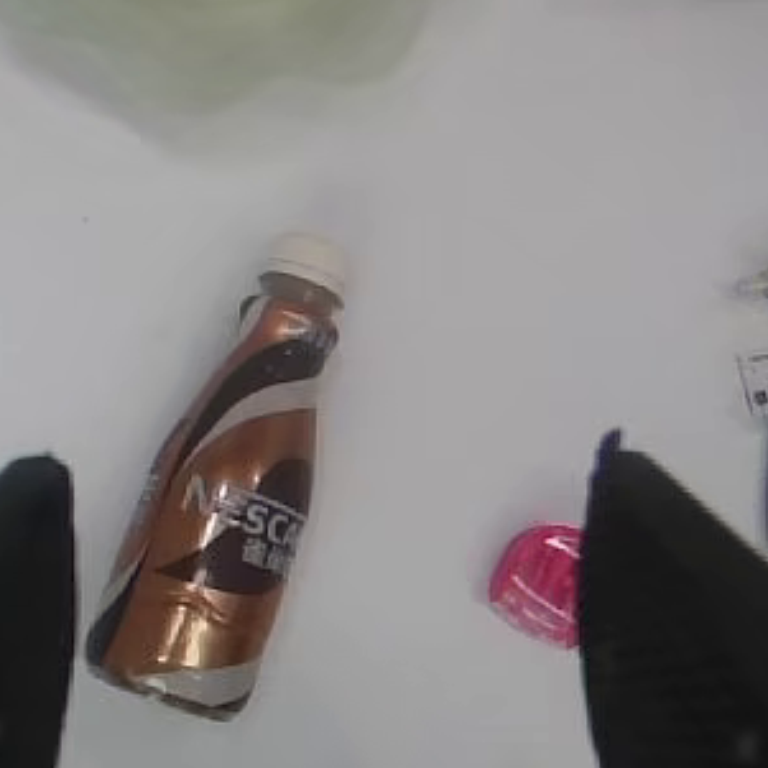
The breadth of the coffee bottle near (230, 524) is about 0.05 m.
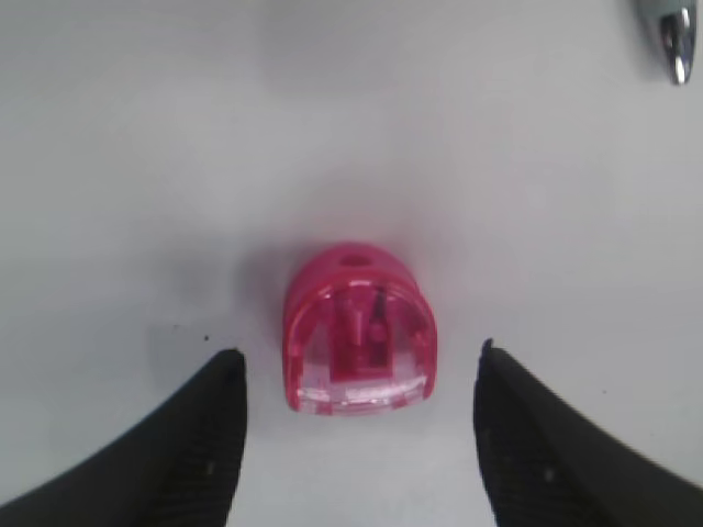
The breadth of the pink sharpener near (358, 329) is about 0.03 m.
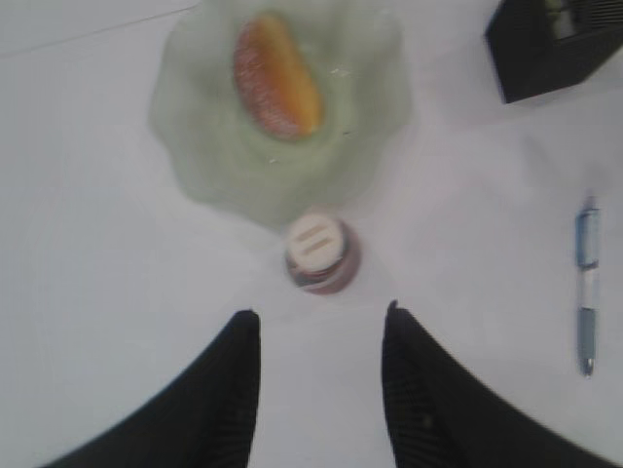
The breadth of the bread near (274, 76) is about 0.06 m.
